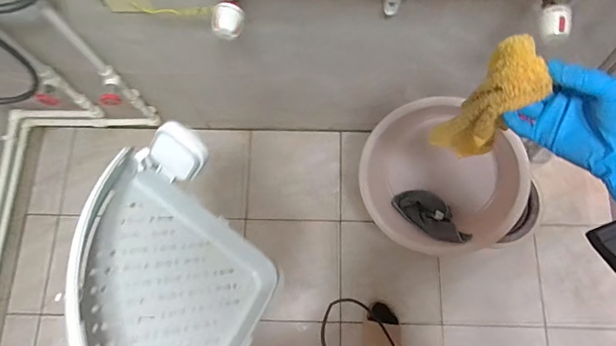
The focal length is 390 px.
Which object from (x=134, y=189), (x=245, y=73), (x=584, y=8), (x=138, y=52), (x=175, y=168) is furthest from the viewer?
(x=245, y=73)

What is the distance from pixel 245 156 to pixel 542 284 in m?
1.00

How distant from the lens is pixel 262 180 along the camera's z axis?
1295mm

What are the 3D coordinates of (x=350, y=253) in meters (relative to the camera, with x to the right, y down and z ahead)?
(0.132, 0.248, 1.210)

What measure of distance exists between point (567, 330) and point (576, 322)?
0.114ft

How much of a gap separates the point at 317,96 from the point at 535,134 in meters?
0.73

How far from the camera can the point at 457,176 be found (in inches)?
38.41

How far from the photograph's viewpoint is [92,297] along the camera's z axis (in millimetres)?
426

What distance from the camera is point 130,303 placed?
0.43m

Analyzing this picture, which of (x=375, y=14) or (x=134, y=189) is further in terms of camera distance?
(x=375, y=14)

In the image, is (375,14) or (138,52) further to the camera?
(138,52)

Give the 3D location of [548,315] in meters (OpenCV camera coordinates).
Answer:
(0.705, 0.419, 1.149)

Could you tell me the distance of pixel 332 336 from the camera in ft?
3.74

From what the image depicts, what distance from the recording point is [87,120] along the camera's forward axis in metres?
1.18

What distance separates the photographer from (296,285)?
1199 mm

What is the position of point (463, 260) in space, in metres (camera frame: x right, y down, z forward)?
(0.471, 0.265, 1.181)

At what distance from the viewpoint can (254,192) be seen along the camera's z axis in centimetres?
128.0

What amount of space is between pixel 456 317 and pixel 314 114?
0.73 m

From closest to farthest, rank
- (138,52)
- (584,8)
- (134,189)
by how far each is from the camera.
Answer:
(134,189) → (584,8) → (138,52)

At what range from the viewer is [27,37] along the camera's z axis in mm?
844

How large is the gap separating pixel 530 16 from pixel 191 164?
0.63 meters

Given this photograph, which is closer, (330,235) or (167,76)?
(167,76)

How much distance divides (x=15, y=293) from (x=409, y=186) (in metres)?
1.26
